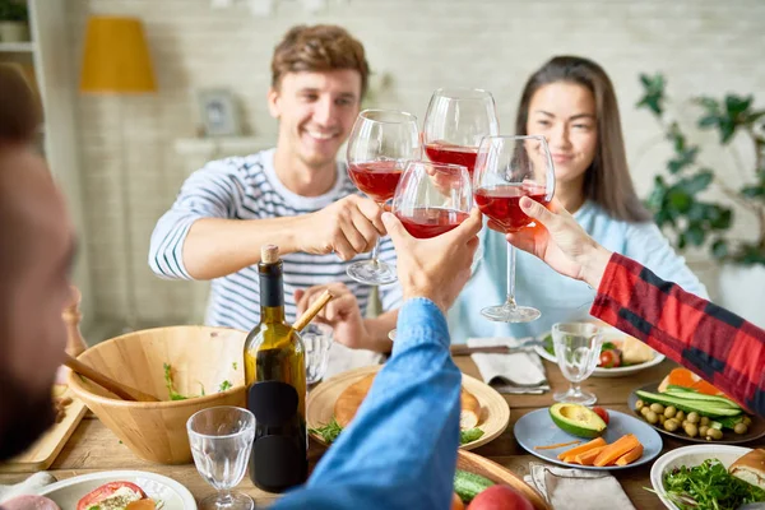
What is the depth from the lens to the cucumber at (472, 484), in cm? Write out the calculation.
Opposite edges: (453, 483), (495, 483)
Real size parallel to the image plane ≈ 6.3 cm
Size in the image = 495 - 453 = 42 px
Focal length ≈ 740 px
Distance from the camera = focal length × real size / size in the image = 740 × 6.3 / 42 = 111.0 cm
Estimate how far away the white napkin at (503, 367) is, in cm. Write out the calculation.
Opposite edges: (468, 339), (549, 389)
Real size parallel to the image plane ≈ 22.3 cm
Size in the image = √((549 - 468)² + (389 - 339)²) = 95 px
Distance from the camera = focal length × real size / size in the image = 740 × 22.3 / 95 = 173.7 cm
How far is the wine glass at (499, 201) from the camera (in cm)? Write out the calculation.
Opposite edges: (514, 136), (514, 323)
Real size parallel to the image plane ≈ 32.2 cm
Size in the image = 323 - 136 = 187 px
Distance from the camera = focal length × real size / size in the image = 740 × 32.2 / 187 = 127.4 cm
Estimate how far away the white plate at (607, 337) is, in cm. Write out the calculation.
Opposite edges: (546, 333), (651, 367)
Real size parallel to the image plane ≈ 26.4 cm
Size in the image = √((651 - 546)² + (367 - 333)²) = 110 px
Distance from the camera = focal length × real size / size in the image = 740 × 26.4 / 110 = 177.6 cm
